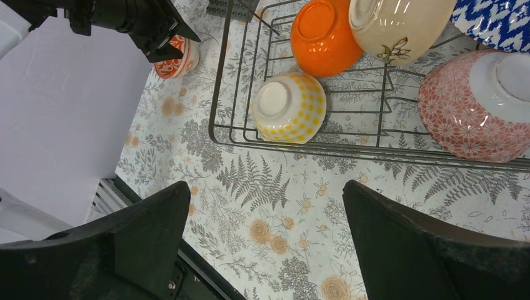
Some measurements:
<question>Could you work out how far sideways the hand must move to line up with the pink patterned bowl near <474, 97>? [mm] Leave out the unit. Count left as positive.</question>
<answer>-178</answer>
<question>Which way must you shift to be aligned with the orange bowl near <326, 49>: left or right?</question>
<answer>right</answer>
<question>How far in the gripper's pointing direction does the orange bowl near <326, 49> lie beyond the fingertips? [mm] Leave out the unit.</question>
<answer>252</answer>
